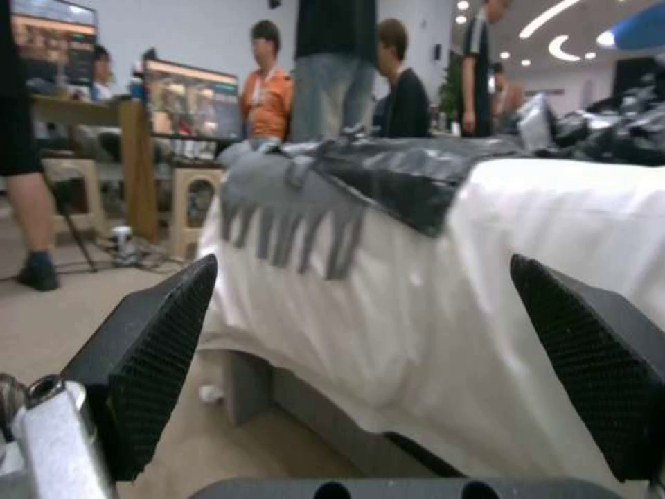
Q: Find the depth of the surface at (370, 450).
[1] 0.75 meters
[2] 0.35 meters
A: [1] 0.75 meters
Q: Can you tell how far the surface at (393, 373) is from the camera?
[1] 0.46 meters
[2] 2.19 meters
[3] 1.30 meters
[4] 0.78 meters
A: [1] 0.46 meters
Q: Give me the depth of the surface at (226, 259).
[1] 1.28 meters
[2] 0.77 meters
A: [2] 0.77 meters
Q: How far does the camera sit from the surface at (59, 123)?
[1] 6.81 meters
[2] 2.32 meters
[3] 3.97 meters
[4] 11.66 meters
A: [2] 2.32 meters
